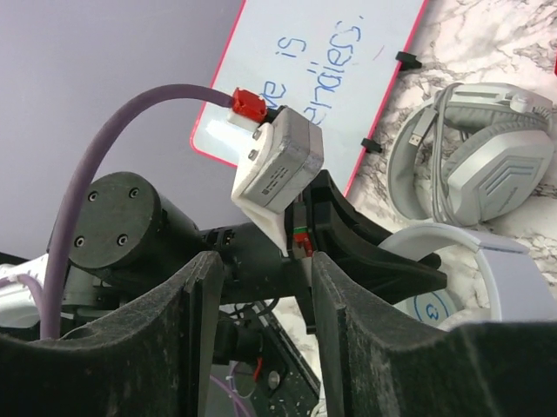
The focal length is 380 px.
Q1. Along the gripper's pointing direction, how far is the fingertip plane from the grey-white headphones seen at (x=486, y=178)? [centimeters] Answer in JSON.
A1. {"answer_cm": 18.2}

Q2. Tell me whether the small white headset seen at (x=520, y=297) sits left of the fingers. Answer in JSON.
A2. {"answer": false}

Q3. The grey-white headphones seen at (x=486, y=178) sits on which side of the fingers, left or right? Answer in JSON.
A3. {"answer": "right"}

